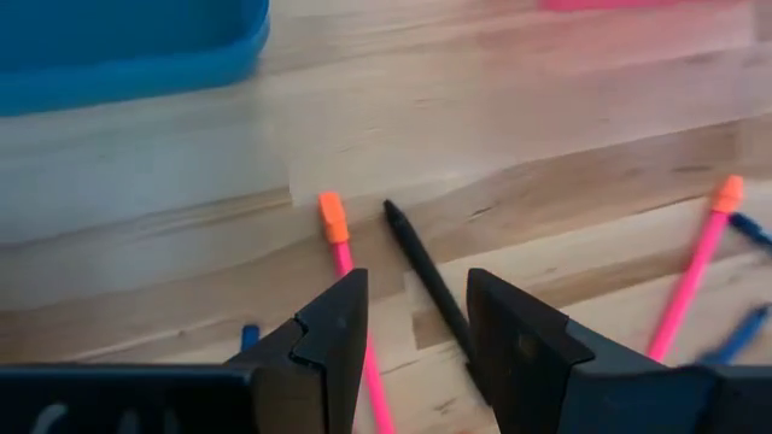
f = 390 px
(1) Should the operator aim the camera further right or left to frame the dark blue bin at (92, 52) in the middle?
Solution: Left
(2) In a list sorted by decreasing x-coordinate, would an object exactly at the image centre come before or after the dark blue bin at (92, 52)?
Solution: Before
